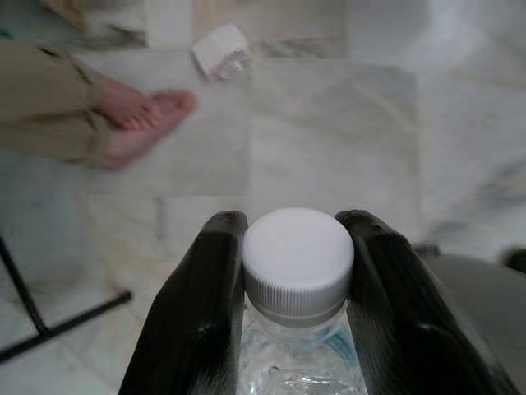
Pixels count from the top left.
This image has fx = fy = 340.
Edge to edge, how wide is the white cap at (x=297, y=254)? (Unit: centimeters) 2.4 cm
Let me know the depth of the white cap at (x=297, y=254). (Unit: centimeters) 7.8 cm
